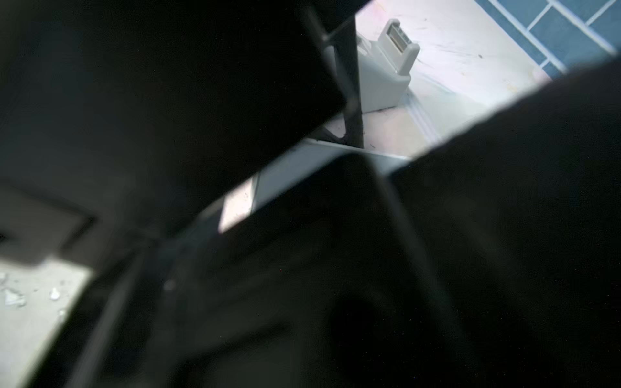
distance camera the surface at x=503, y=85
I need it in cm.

26.7 cm

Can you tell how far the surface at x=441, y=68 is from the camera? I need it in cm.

24.8 cm

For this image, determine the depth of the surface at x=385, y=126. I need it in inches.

7.2 in

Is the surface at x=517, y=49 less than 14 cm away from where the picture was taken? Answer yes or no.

no

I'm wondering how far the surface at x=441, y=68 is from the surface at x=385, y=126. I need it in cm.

13.6 cm

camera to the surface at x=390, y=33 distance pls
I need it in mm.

174 mm

